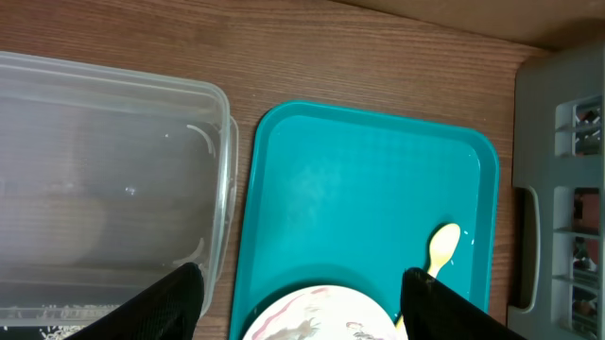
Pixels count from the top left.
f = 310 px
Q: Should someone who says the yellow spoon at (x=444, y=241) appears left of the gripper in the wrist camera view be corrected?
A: yes
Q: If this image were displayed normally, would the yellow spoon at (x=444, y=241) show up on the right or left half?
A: right
